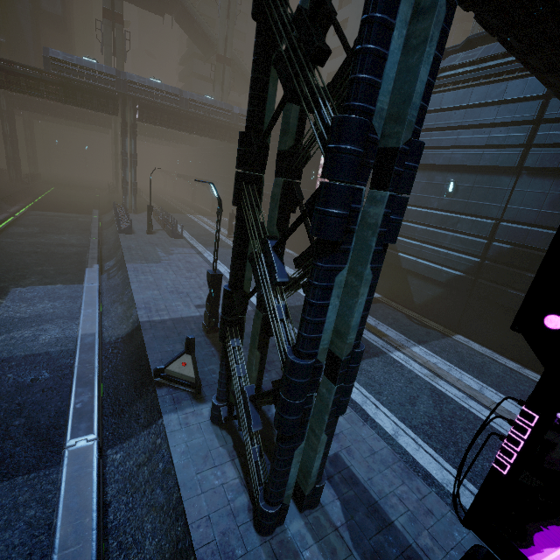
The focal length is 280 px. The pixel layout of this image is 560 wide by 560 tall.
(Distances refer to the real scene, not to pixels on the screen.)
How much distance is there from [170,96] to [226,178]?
41.9 feet

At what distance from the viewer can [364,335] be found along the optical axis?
1301 centimetres

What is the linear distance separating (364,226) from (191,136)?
183 ft

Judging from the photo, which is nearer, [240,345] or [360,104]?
[360,104]

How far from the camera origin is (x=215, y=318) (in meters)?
10.9

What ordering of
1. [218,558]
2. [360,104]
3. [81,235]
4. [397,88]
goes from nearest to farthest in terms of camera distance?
[360,104] < [397,88] < [218,558] < [81,235]

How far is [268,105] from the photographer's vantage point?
4.92 meters

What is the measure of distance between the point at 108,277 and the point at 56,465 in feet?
40.4

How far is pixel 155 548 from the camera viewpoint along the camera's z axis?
516 centimetres

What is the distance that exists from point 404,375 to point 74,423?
10.3m

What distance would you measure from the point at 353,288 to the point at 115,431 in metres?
7.60

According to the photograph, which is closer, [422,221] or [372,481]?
[372,481]

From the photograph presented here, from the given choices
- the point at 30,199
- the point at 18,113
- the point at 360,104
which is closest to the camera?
the point at 360,104

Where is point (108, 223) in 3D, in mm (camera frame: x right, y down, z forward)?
(-18042, -5952, 29531)

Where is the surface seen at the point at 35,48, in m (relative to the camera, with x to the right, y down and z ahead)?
(-35.95, -34.02, 41.16)

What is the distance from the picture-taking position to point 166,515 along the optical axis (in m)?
5.46

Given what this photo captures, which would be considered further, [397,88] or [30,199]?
[30,199]

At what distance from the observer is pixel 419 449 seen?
24.2 feet

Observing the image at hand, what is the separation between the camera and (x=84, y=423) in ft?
22.7

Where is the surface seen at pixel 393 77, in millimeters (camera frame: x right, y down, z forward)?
(1192, -2131, 2945)

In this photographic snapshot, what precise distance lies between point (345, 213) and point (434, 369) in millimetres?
10506

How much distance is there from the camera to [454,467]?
7.00m

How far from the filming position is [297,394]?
13.1 ft
